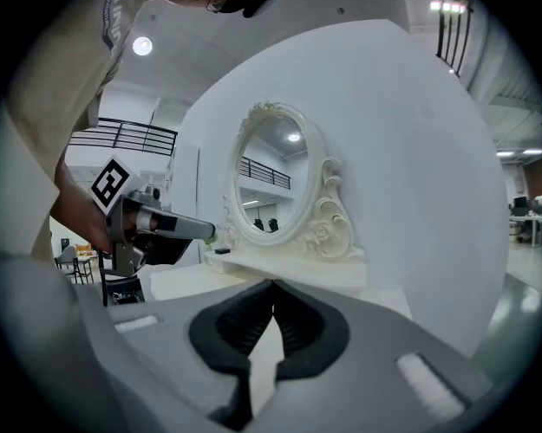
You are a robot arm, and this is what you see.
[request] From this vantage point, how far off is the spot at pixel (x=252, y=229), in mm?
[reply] around 617 mm
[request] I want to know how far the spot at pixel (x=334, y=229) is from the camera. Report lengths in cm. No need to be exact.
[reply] around 37 cm
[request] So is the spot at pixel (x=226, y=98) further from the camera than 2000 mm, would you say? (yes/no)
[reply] no
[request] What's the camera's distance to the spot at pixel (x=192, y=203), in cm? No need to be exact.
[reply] around 123 cm
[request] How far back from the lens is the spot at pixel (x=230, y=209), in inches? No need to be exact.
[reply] around 28 in
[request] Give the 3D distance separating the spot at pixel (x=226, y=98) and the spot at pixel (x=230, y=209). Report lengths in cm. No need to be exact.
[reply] around 115 cm
